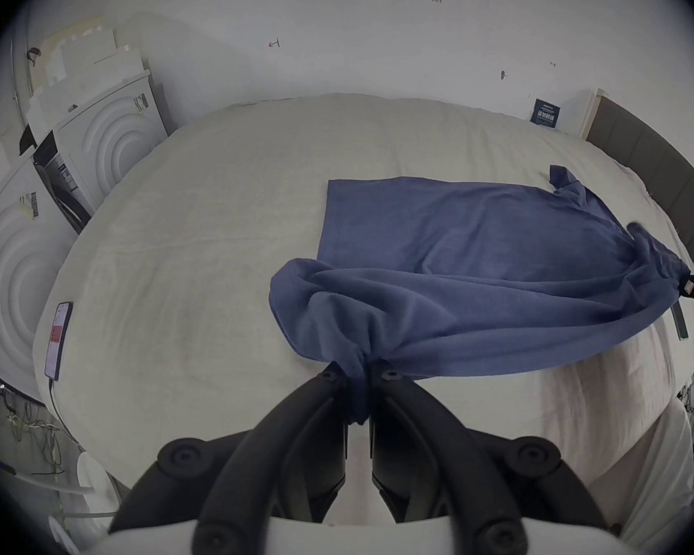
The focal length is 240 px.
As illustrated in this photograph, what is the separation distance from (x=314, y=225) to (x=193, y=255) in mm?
182

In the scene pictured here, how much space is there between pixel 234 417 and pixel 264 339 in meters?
0.085

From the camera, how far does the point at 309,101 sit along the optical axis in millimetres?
688

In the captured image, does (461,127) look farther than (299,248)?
Yes

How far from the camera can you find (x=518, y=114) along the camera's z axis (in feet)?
2.451

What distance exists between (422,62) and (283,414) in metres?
1.129

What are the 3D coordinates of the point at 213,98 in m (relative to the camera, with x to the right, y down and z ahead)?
(-0.639, -0.823, 0.777)

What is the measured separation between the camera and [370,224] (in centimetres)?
29.8

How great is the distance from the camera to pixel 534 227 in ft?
0.907

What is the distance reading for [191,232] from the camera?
31.9cm

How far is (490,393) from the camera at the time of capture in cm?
18.2

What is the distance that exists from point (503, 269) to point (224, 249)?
14.18 inches

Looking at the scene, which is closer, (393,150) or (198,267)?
(198,267)

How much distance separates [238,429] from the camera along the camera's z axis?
178 millimetres

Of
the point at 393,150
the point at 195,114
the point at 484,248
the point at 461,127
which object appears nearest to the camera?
the point at 484,248

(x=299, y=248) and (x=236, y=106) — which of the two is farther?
(x=236, y=106)

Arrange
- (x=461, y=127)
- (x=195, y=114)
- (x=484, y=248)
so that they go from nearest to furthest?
(x=484, y=248), (x=461, y=127), (x=195, y=114)

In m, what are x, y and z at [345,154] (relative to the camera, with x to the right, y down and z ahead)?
(-0.004, -0.237, 0.415)

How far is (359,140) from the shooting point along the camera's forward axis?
451mm

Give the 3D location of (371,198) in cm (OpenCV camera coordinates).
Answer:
(3.5, -11.3, 32.5)

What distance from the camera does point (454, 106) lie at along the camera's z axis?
0.695m

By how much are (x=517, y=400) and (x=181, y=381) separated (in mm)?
345

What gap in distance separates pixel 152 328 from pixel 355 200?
0.329 meters
